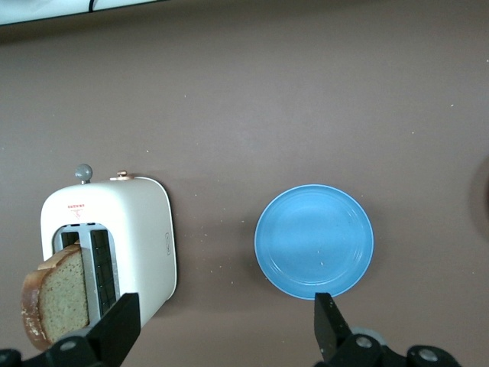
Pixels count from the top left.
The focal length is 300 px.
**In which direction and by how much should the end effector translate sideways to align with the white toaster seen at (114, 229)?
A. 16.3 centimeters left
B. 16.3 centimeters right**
A

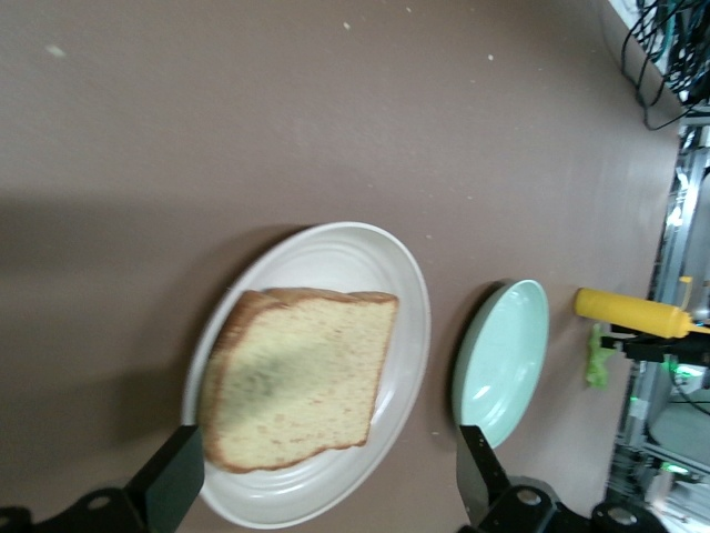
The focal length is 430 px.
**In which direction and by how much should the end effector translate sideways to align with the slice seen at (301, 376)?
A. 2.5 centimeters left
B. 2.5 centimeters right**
A

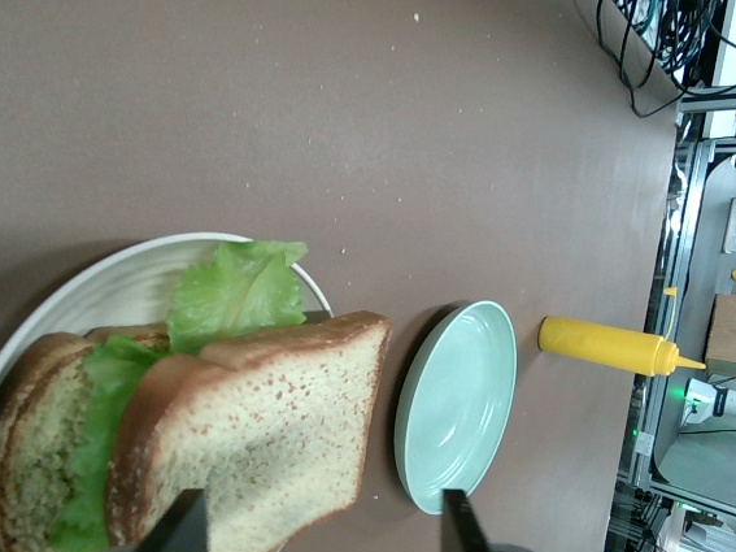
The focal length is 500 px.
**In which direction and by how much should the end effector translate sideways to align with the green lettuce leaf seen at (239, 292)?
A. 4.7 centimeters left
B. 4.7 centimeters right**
A

